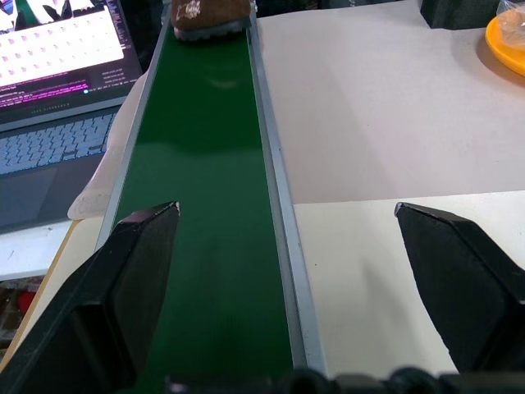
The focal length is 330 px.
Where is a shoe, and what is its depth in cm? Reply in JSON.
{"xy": [209, 14], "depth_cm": 29.2}
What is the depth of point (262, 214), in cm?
15.1
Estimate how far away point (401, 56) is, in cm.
35.5
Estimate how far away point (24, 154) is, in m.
0.48
